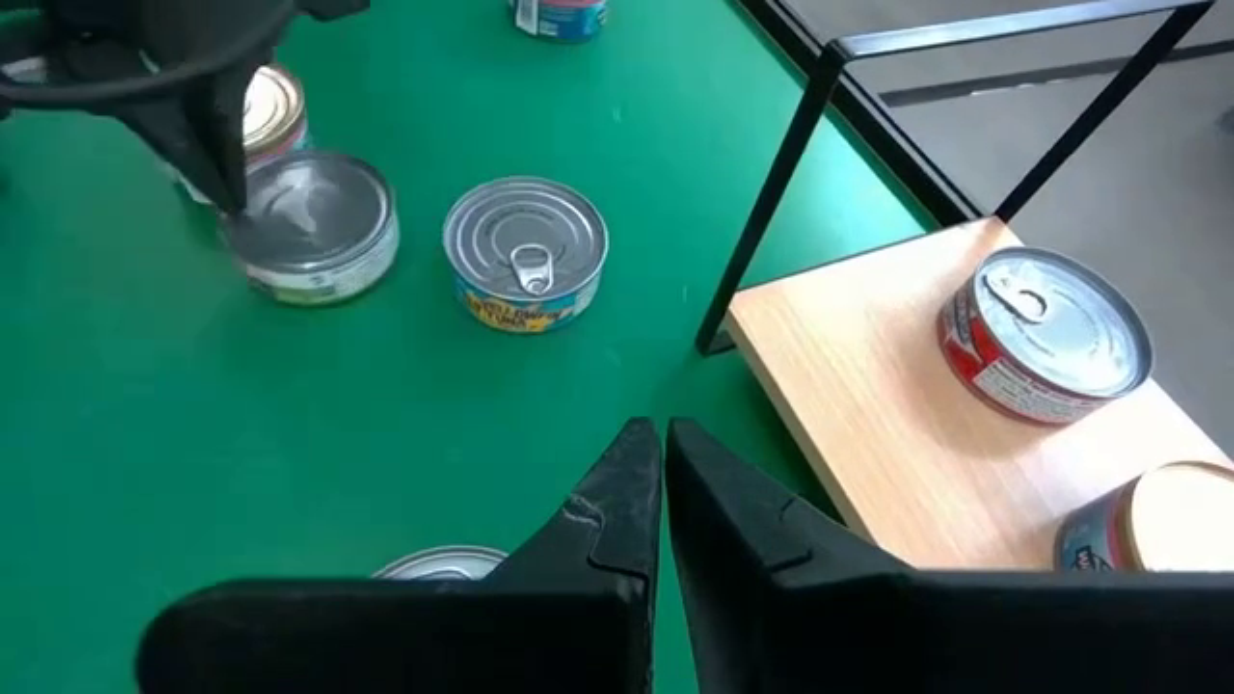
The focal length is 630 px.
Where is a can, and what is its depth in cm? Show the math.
Pixel: (525, 228)
Edge pixels: (448, 255), (606, 255)
Size in the image = 606 − 448 = 158 px
True size ≈ 8.1 cm
Distance = focal length × true size ÷ size in the image = 630 × 8.1 ÷ 158 = 32.3 cm
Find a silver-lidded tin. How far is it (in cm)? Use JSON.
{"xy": [311, 238], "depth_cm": 31.3}
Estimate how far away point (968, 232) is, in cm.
36.2
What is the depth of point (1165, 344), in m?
1.556
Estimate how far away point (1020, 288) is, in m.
0.299
